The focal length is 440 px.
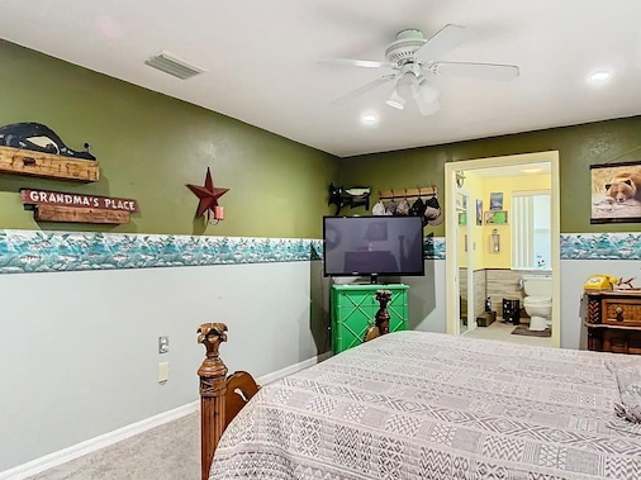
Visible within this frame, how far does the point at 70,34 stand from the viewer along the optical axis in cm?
240

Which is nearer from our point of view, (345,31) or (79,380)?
(345,31)

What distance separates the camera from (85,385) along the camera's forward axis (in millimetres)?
2782

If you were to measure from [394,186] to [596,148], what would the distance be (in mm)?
1990

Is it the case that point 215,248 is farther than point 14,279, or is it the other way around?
point 215,248

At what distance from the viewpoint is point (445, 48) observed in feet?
6.81

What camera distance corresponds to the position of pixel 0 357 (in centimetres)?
241

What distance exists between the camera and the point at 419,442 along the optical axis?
55.1 inches

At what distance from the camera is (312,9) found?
6.98ft

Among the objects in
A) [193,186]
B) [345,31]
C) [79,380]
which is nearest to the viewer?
[345,31]

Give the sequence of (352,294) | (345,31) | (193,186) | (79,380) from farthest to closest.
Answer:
(352,294) → (193,186) → (79,380) → (345,31)

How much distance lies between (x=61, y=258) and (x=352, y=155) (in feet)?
11.5

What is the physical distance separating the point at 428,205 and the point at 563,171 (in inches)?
52.4

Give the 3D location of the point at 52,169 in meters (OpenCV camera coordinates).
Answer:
(-1.53, -0.41, 2.58)

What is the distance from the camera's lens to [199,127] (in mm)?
3596

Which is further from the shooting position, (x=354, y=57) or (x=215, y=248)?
(x=215, y=248)

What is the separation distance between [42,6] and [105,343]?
1.93 meters

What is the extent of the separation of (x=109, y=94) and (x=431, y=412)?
2759mm

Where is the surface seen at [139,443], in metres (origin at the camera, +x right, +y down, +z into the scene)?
(-1.16, 1.31, 2.88)

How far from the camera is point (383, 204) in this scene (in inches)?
202

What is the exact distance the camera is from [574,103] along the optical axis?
3436mm

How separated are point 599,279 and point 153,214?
3584 millimetres

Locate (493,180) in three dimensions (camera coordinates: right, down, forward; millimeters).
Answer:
(2841, -977, 7238)
